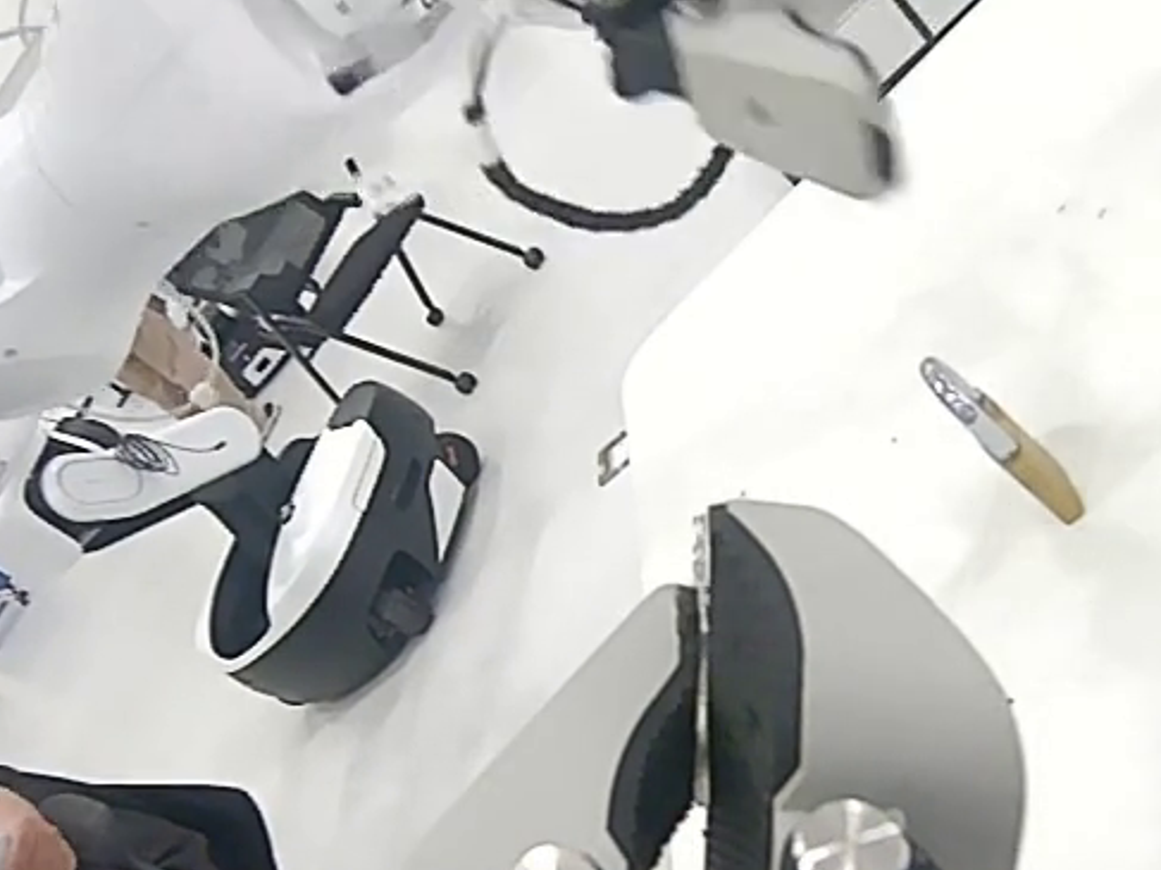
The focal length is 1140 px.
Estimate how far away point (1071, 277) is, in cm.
41.8
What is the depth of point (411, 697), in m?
2.622
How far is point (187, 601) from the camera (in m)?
3.925
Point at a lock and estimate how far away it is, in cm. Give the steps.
Pixel: (1012, 449)
Opposite edges: (924, 360), (1081, 517)
Size in the image = √((1081 − 924)² + (517 − 360)²) = 222 px
Actual size ≈ 7.1 cm
Distance = focal length × actual size / size in the image = 1140 × 7.1 / 222 = 36.5 cm
